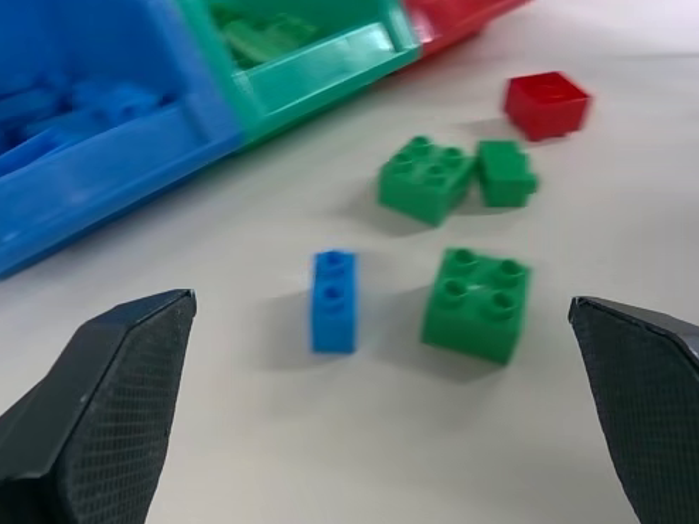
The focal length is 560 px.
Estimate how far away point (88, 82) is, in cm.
28.9
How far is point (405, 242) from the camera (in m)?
0.227
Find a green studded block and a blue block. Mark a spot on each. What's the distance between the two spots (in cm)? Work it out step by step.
Green studded block: at (508, 181), depth ≈ 24.1 cm
Blue block: at (336, 266), depth ≈ 19.5 cm
Difference across the image ≈ 8.3 cm
Depth difference = 24.1 - 19.5 = 4.6 cm
Total distance = √(difference across the image² + depth difference²) = √(8.3² + 4.6²) = 9.5 cm
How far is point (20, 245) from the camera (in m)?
0.190
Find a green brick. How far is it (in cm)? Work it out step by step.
Position in the image: (477, 299)
Edges: (432, 293), (524, 316)
Apparent size = √((524 - 432)² + (316 - 293)²) = 95 px
Real size ≈ 3.0 cm
Depth = focal length · real size / apparent size = 560 · 3.0 / 95 = 17.7 cm
